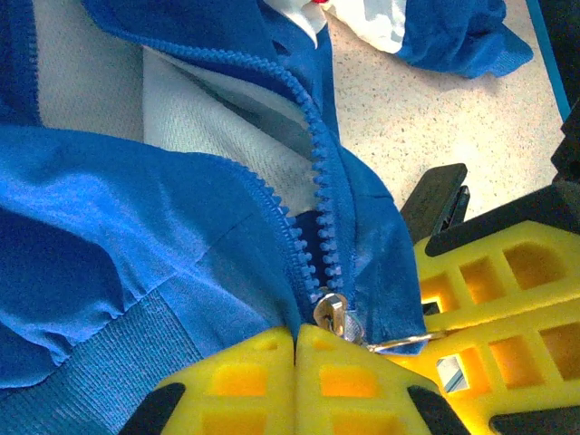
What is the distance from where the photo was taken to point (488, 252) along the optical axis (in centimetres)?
8.7

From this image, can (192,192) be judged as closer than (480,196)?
Yes

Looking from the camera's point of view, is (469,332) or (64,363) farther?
(64,363)

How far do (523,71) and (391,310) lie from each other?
0.495 metres

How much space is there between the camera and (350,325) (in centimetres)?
9.9

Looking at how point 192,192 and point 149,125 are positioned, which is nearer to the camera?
point 192,192

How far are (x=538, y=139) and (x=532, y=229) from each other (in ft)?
1.530

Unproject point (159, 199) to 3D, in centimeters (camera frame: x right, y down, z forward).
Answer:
(-4.6, -0.6, 12.5)

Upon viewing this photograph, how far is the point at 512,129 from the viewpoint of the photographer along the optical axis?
0.416 m

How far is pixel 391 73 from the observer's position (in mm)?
310

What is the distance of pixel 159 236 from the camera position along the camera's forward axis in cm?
12.5

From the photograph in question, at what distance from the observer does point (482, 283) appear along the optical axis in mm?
89

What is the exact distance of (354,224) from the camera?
0.110 meters

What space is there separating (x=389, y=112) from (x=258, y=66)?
19.0 cm

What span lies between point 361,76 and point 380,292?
0.766 feet

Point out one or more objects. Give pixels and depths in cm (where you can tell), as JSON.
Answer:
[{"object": "zipper teeth", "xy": [321, 178]}, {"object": "silver zipper slider", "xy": [333, 313], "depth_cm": 9.6}]

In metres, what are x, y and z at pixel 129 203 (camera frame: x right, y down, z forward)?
(-0.058, -0.005, 0.126)

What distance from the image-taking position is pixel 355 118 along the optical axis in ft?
0.917
